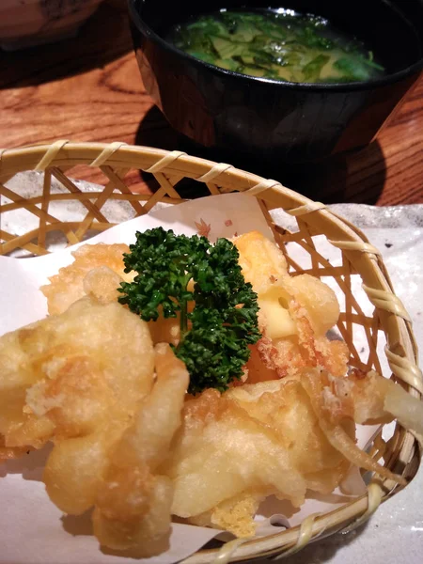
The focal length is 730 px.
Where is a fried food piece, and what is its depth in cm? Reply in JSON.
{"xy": [138, 466], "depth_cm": 22.5}
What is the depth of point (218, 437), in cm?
24.6
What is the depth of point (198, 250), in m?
0.28
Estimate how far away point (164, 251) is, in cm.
27.5
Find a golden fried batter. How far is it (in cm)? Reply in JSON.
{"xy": [289, 314], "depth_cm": 28.5}
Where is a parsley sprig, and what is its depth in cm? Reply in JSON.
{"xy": [209, 295], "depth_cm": 27.1}
